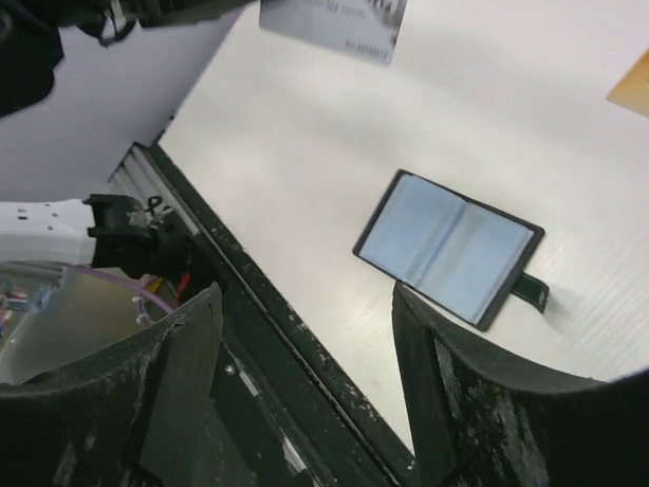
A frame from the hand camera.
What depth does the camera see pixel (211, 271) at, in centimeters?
Looks like 55.9cm.

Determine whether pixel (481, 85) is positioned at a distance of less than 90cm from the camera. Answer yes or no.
Yes.

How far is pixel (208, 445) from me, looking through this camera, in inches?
Depth: 19.4in.

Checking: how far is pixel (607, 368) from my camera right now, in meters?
Approximately 0.309m.

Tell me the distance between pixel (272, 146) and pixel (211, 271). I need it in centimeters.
Straight line: 18.7cm.

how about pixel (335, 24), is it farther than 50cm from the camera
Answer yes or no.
No.

